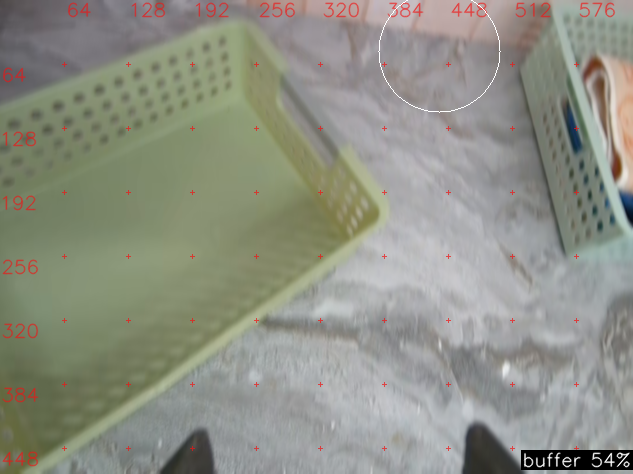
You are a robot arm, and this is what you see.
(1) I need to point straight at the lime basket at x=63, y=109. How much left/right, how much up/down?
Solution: Slide 0.20 metres left and 0.03 metres up.
